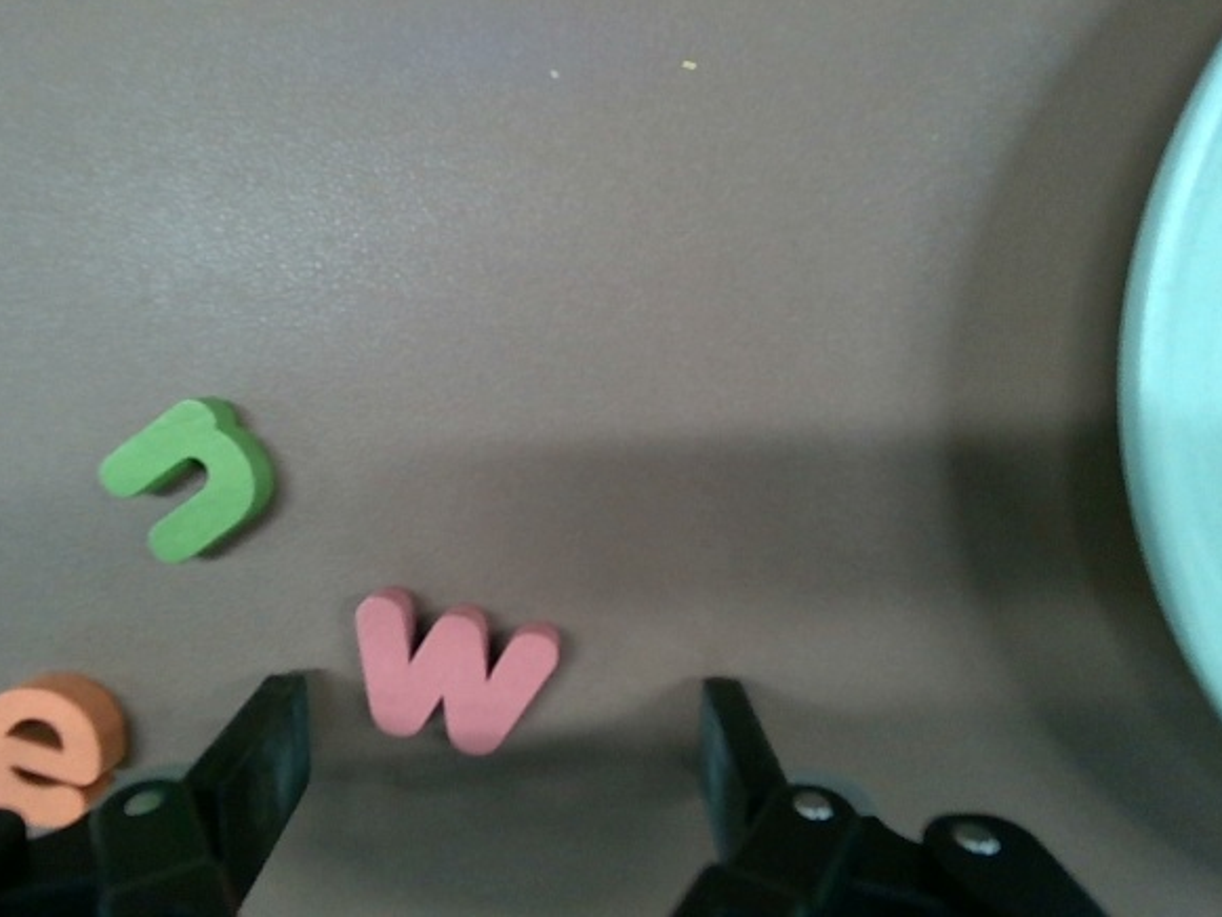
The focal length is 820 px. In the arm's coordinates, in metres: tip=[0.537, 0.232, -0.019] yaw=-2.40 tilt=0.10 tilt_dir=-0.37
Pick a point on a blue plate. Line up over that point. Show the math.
Blue plate: at (1164, 360)
Where the gripper would land: (511, 711)
Gap right in the picture ≈ 0.100 m
Gap up in the picture ≈ 0.067 m
Picture right, in the arm's axes = (cos(yaw), sin(yaw)) = (cos(-2.40), sin(-2.40)) = (-0.737, -0.675)
Picture up, in the arm's axes = (-sin(yaw), cos(yaw)) = (0.675, -0.737)
Move = gap right × picture right + gap up × picture up = 0.100 × (-0.737, -0.675) + 0.067 × (0.675, -0.737) = (-0.028, -0.117) m
Target = tip + move = (0.537, 0.232) + (-0.028, -0.117) = (0.509, 0.115) m
Distance to move = √((-0.028)² + (-0.117)²) = 0.120 m
Already lined up (within 0.02 m)? 0.120 ≥ 0.02, so no
